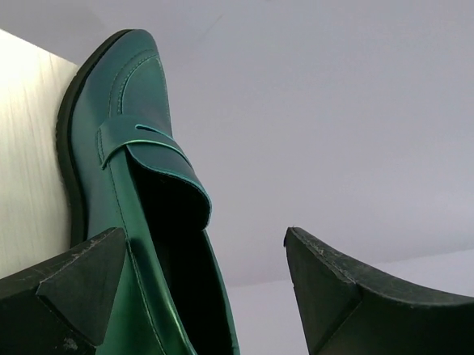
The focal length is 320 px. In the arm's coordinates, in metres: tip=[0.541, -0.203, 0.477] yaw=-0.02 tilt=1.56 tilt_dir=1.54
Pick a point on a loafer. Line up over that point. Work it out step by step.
Loafer: pixel (129, 178)
Going straight down, the gripper lands at: (51, 278)
Offset right in the picture ≈ -0.023 m (as if seen from straight overhead; perspective puts the point's pixel right of the landing spot)
Offset up in the picture ≈ 0.031 m
Picture right, in the arm's axes = (cos(yaw), sin(yaw)) = (cos(-0.02), sin(-0.02)) = (1.000, -0.020)
Picture up, in the arm's axes = (-sin(yaw), cos(yaw)) = (0.020, 1.000)
Move = offset right × picture right + offset up × picture up = -0.023 × (1.000, -0.020) + 0.031 × (0.020, 1.000) = (-0.022, 0.031) m
Goal = tip + move = (0.541, -0.203) + (-0.022, 0.031) = (0.519, -0.172) m
Distance to move = √((-0.022)² + 0.031²) = 0.038 m
Lined up already (within 0.02 m)? 0.038 ≥ 0.02, so no
